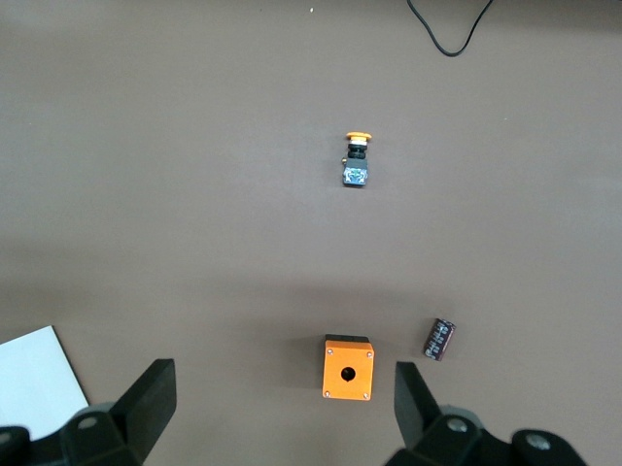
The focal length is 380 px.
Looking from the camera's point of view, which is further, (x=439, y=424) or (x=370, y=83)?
(x=370, y=83)

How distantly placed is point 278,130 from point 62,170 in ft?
1.183

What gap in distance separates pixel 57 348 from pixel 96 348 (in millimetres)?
59

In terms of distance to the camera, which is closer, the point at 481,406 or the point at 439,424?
the point at 439,424

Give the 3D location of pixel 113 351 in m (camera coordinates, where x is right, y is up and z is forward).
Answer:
(-0.338, -0.199, 0.630)

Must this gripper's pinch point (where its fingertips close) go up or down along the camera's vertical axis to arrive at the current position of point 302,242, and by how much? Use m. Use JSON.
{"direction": "up", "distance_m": 0.047}

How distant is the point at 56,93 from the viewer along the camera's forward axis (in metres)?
0.603

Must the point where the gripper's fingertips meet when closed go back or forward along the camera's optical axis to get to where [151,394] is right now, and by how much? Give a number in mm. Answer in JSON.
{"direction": "back", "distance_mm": 36}

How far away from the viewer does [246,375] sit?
2.066 ft

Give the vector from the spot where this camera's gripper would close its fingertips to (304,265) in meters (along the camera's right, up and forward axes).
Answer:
(-0.004, 0.009, 0.453)

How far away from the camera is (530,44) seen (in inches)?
23.20

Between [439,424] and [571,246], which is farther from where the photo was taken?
[571,246]

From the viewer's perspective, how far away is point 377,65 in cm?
59.4

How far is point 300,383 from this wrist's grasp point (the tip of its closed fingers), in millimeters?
504

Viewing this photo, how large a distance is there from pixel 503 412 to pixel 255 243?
0.505 metres

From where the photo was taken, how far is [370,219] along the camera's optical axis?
24.04 inches

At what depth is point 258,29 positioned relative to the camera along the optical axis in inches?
23.31

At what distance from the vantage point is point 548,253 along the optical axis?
0.610m

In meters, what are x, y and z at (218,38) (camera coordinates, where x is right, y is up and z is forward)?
(-0.152, 0.312, 0.594)

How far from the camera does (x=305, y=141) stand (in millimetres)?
603

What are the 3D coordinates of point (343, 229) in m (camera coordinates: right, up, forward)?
(0.049, 0.008, 0.612)

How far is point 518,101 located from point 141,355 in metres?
0.746

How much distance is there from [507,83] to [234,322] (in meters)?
0.588

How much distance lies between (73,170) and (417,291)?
0.598 metres

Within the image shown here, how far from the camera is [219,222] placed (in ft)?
2.013
